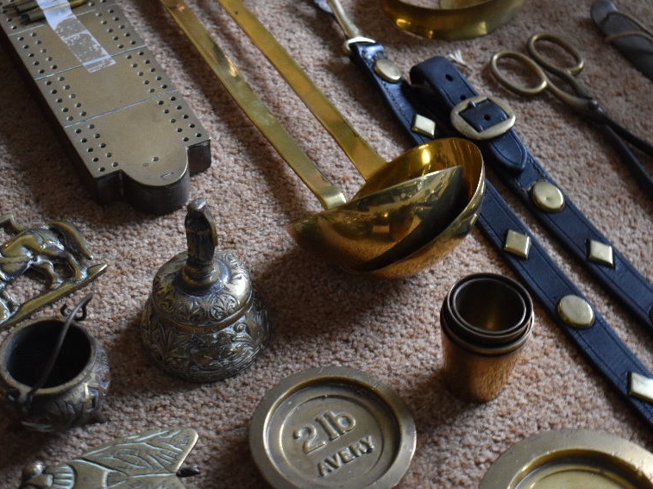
Input: Point (376, 111) vs the brass ladle at pixel (390, 191): is the first one nearer the camera? (yes/no)
Output: no
Input: Point (308, 385) vs point (340, 80): is the first one nearer the camera? (yes/no)
Output: yes
Input: Taking 70 cm as the threshold, is the brass scissors beyond it from the camera? (yes/no)
Output: yes
